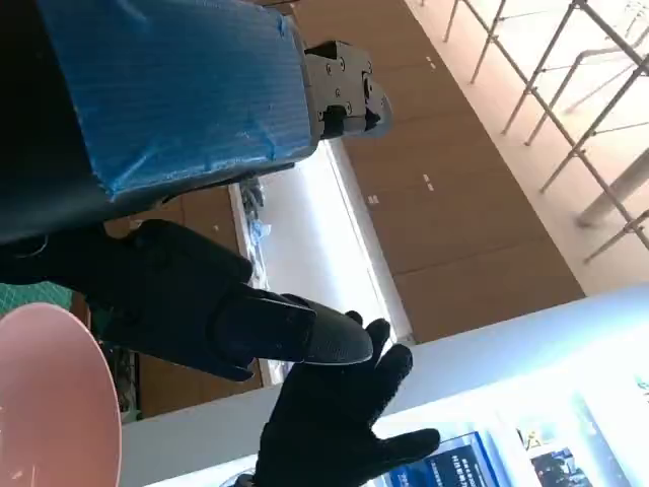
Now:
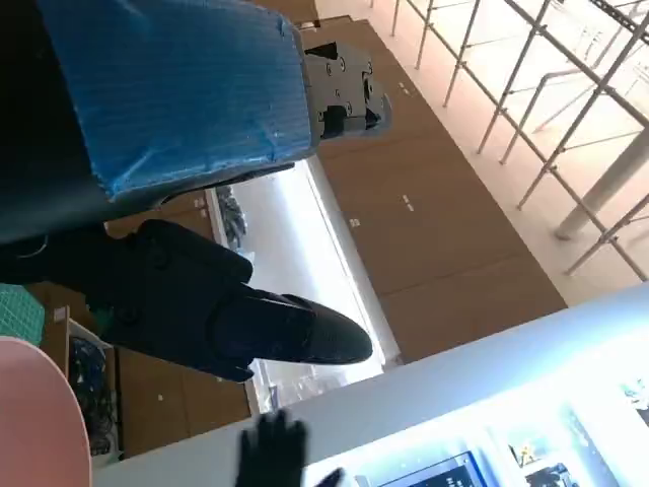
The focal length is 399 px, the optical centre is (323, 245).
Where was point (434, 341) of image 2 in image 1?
[446, 322]
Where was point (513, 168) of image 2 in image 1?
[539, 151]
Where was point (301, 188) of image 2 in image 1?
[320, 165]
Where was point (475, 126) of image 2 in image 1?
[502, 105]
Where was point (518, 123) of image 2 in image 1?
[548, 103]
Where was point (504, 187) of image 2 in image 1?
[528, 170]
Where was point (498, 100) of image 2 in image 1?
[529, 79]
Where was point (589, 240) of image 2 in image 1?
[613, 229]
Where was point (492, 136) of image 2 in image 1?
[519, 116]
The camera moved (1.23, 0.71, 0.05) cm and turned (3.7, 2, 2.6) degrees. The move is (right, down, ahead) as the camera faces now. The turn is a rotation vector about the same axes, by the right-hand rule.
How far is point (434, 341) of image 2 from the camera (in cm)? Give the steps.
Match in image 1: (446, 322)
Lens distortion: small
With the camera's turn undone = (446, 322) rotated by (-3.7, -2, -2.6) degrees = (436, 343)
Parallax in x = 436 − 434 = 2 px, too small to triangulate
Depth ≈ 180.2 cm
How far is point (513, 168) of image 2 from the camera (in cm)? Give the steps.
Match in image 1: (539, 151)
Lens distortion: small
With the camera's turn undone = (539, 151) rotated by (-3.7, -2, -2.6) degrees = (515, 170)
Parallax in x = 515 − 513 = 2 px, too small to triangulate
Depth ≈ 277.8 cm
